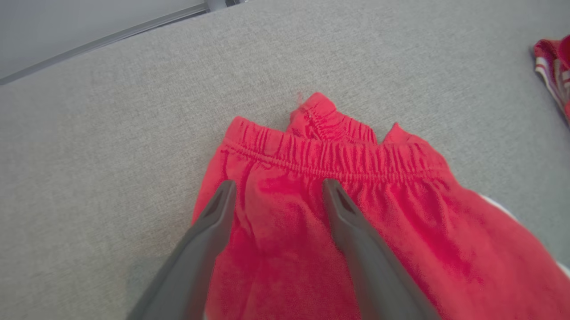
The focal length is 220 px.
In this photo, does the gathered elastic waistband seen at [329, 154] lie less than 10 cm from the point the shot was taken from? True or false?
false

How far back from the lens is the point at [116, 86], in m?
That's 0.151 m.

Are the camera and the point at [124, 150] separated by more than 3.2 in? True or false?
true

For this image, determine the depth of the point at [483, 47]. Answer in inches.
Estimated at 8.3 in.

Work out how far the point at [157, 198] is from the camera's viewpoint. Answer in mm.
135 mm, roughly.

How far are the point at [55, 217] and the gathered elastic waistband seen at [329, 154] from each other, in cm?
My estimate is 17.1 cm.

